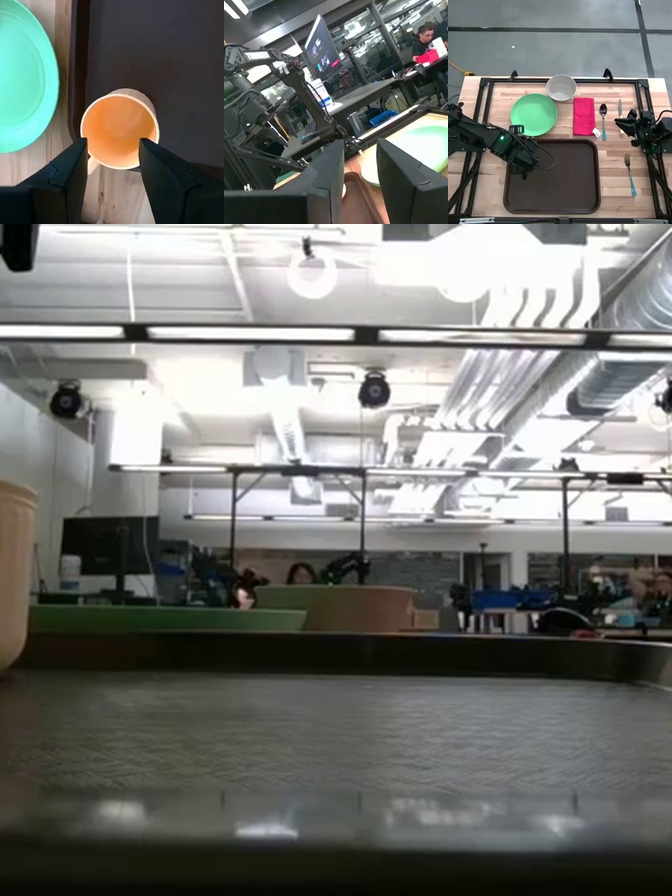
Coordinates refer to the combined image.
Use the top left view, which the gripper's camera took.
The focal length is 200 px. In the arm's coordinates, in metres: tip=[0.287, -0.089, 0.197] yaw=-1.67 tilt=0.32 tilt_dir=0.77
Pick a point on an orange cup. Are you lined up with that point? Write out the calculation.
Orange cup: at (119, 129)
Where the gripper would land: (138, 108)
Offset right in the picture: about -0.028 m
Offset up in the picture: about -0.034 m
Picture right, in the arm's axes = (cos(yaw), sin(yaw)) = (cos(-1.67), sin(-1.67)) = (-0.099, -0.995)
Picture up, in the arm's axes = (-sin(yaw), cos(yaw)) = (0.995, -0.099)
Move = offset right * picture right + offset up * picture up = -0.028 * (-0.099, -0.995) + (-0.034) * (0.995, -0.099) = (-0.031, 0.031) m
Goal = tip + move = (0.287, -0.089) + (-0.031, 0.031) = (0.256, -0.058) m
Distance to move = sqrt((-0.031)^2 + 0.031^2) = 0.044 m
Lined up (within 0.02 m)? 0.044 >= 0.02, so no
